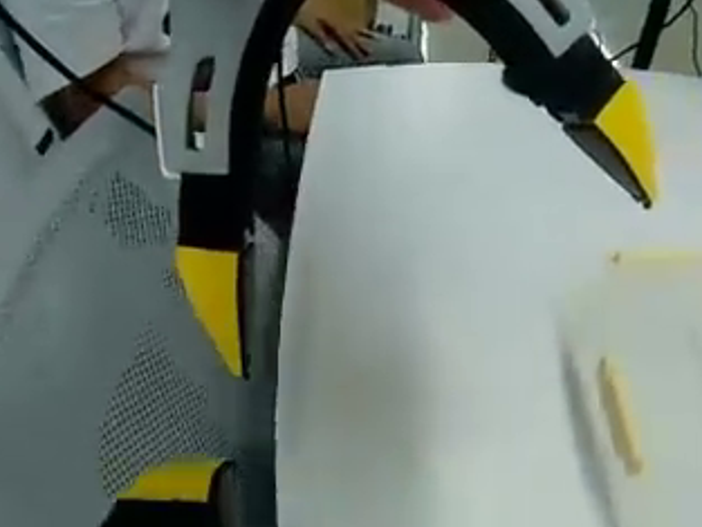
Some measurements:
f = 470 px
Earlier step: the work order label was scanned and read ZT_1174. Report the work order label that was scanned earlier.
ZT_1174
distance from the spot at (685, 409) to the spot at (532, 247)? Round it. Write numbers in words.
Sixteen centimetres.
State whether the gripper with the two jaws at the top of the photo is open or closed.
Open
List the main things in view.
Gripper jaws, white tabletop, small yellowish stick, people's hands and arms
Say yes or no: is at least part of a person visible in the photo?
Yes, parts of a person can be seen near the top of the photo.
